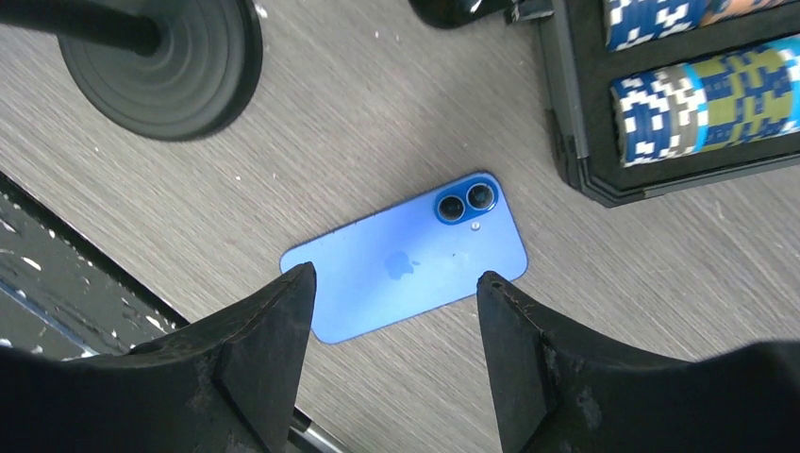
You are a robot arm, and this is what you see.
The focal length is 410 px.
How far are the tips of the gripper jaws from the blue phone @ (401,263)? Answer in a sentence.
The blue phone @ (401,263) is located 10.5 cm from the end effector's fingertips.
